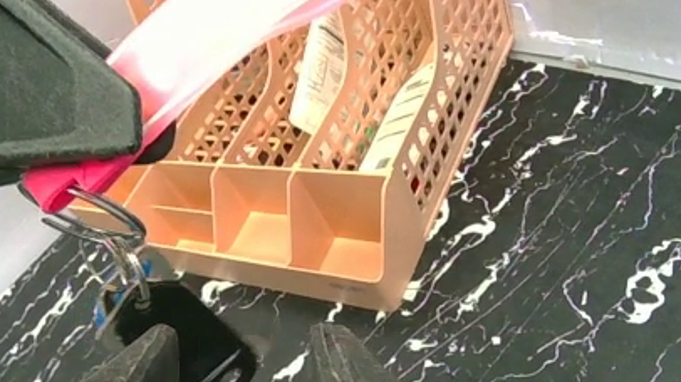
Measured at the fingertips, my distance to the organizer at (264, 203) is 435 mm.
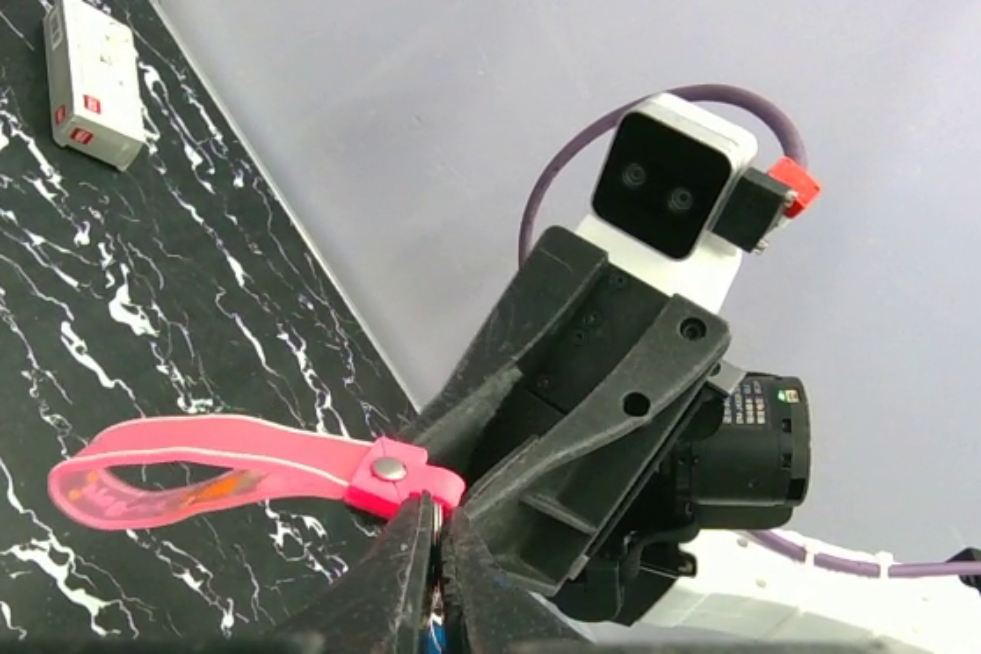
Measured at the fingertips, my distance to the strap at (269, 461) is 39 mm.
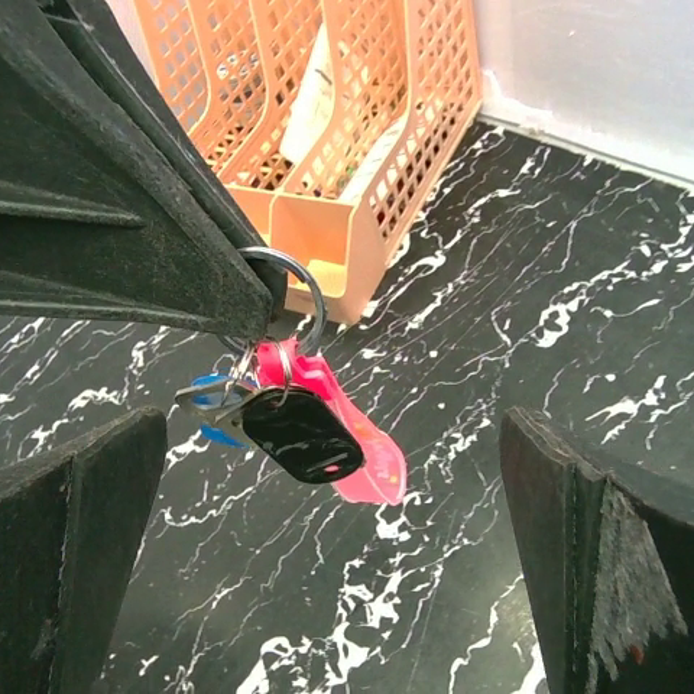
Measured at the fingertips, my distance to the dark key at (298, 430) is 9 mm.
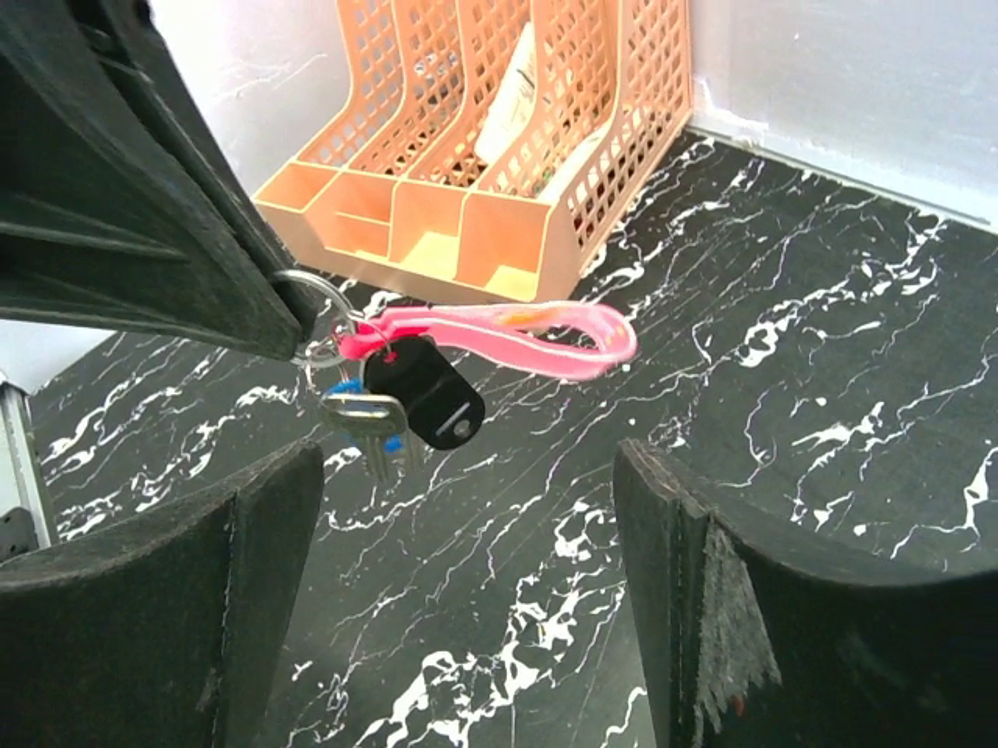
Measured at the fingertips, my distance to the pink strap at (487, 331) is 45 mm.
